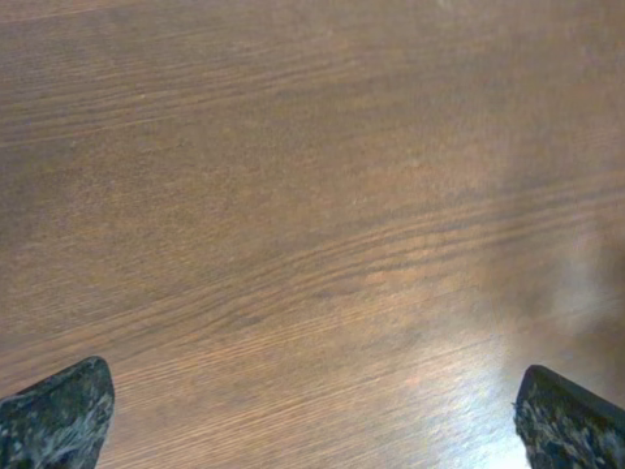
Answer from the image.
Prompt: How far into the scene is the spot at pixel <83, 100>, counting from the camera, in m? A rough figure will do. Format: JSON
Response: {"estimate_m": 0.33}

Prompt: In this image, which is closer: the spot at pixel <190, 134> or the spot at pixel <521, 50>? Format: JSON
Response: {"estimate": "spot at pixel <190, 134>"}

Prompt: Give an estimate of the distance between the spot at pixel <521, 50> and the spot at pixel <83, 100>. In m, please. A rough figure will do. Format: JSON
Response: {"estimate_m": 0.38}

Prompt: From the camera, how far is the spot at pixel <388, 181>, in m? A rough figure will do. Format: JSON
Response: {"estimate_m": 0.34}

